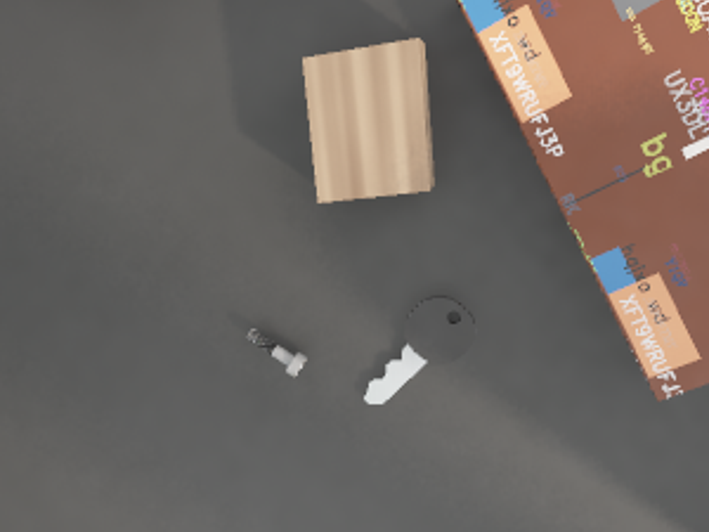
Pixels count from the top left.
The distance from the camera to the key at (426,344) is 23.7 centimetres.
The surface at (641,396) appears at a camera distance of 23.4 centimetres.
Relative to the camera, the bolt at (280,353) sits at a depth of 24.2 centimetres.
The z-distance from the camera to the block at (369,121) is 21.1 centimetres.
